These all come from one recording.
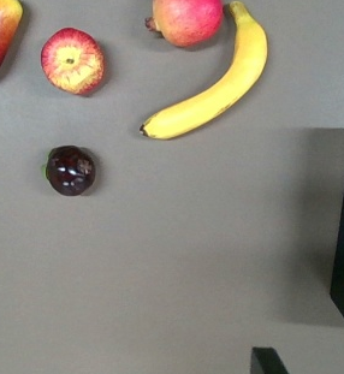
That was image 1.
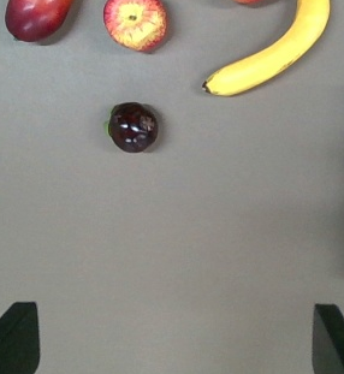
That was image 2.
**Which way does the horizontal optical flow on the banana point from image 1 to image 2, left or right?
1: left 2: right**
2: right

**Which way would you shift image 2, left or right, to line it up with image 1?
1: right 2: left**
2: left

